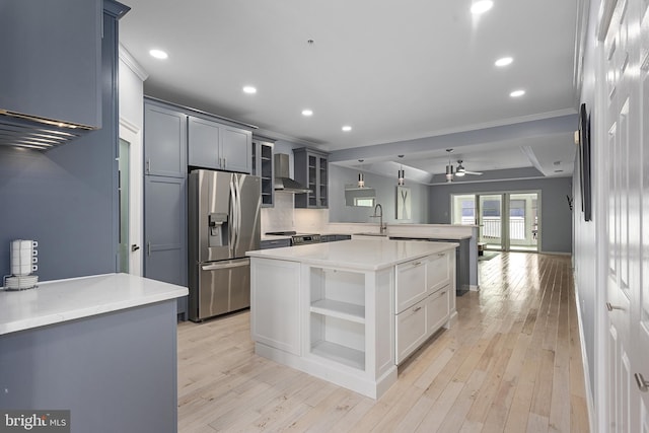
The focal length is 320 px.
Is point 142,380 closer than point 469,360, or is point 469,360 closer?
point 142,380

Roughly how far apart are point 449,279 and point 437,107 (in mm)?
2340

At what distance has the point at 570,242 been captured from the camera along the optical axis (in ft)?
31.7

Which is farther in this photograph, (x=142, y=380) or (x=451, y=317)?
(x=451, y=317)

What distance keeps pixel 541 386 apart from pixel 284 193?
4.67 meters

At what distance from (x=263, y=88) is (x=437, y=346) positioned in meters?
3.31

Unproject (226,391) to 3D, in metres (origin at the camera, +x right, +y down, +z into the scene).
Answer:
(-0.68, 1.23, 2.23)

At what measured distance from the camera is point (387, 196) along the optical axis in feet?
32.3

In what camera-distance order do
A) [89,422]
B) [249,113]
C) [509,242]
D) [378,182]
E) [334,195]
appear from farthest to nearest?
[509,242]
[378,182]
[334,195]
[249,113]
[89,422]

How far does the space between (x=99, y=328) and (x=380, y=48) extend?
9.23 feet

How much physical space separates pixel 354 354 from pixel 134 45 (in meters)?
3.14

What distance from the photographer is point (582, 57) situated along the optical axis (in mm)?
2613

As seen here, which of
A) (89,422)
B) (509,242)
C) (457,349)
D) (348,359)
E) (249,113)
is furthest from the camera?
(509,242)

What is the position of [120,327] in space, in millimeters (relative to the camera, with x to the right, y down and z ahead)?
(-821, 444, 1282)

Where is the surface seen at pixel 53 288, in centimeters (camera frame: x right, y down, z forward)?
(-124, 33, 146)

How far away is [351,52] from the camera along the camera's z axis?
9.43 feet

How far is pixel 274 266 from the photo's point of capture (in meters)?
2.68

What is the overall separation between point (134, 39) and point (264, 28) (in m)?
1.10

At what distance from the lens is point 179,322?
371 centimetres

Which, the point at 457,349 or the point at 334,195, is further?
the point at 334,195

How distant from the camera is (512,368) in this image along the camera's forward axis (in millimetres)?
2537

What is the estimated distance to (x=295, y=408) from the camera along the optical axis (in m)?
2.04

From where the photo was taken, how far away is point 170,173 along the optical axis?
143 inches
